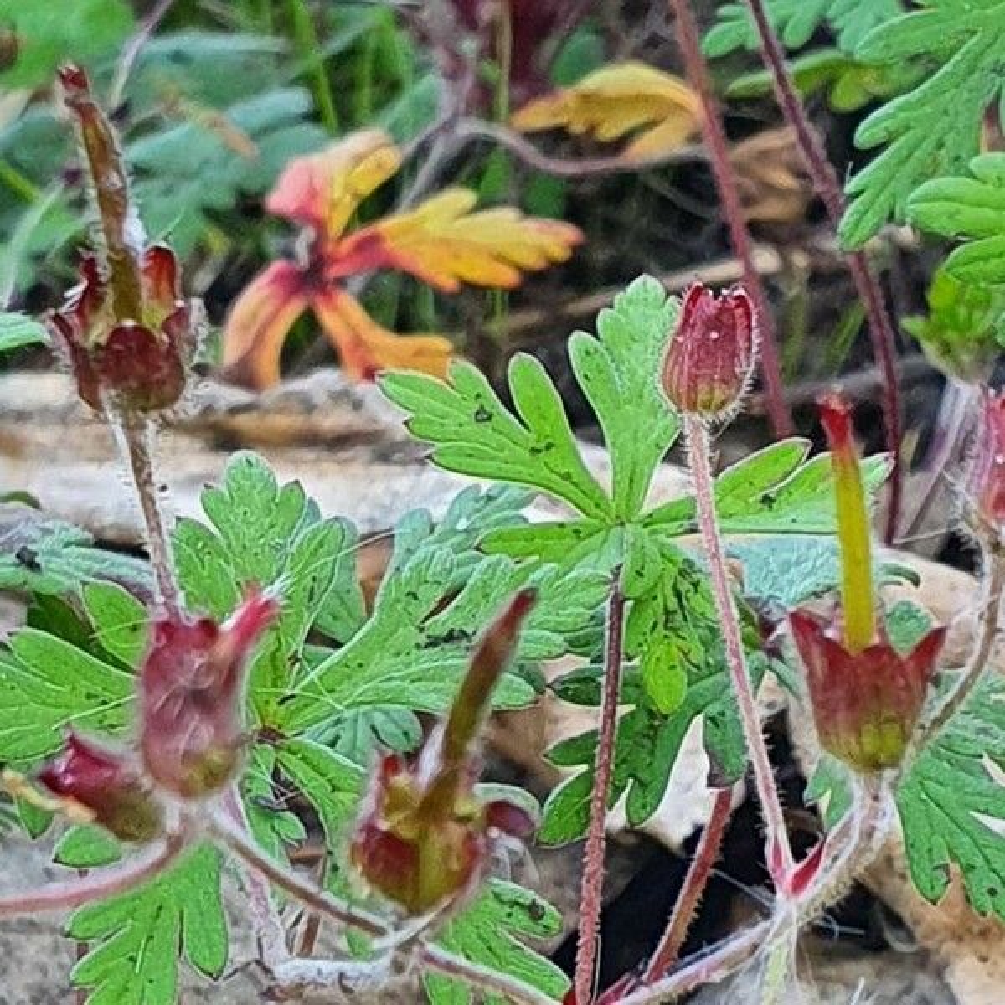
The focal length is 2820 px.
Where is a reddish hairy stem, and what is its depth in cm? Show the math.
Pixel: (737, 650)
Endpoints: (687, 416), (781, 875)
Span in pixels = √((781 − 687)² + (875 − 416)²) = 469 px
True span ≈ 2.7 cm
Distance from the camera = focal length × true span ÷ span in pixels = 2820 × 2.7 ÷ 469 = 16.2 cm
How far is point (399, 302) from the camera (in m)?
0.29
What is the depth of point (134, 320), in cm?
15.8
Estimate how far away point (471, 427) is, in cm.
18.1
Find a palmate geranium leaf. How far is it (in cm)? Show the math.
Pixel: (628, 443)
Endpoints: (387, 392), (870, 488)
Span in pixels = √((870 − 387)² + (488 − 392)²) = 492 px
True span ≈ 3.2 cm
Distance from the camera = focal length × true span ÷ span in pixels = 2820 × 3.2 ÷ 492 = 18.3 cm
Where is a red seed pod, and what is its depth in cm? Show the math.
Pixel: (123, 287)
Endpoints: (79, 69), (143, 411)
Span in pixels = √((143 − 79)² + (411 − 69)²) = 348 px
True span ≈ 1.9 cm
Distance from the camera = focal length × true span ÷ span in pixels = 2820 × 1.9 ÷ 348 = 15.4 cm
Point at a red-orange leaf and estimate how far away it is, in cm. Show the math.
Pixel: (377, 245)
Endpoints: (233, 305), (575, 228)
Span in pixels = √((575 − 233)² + (305 − 228)²) = 351 px
True span ≈ 3.2 cm
Distance from the camera = focal length × true span ÷ span in pixels = 2820 × 3.2 ÷ 351 = 25.7 cm
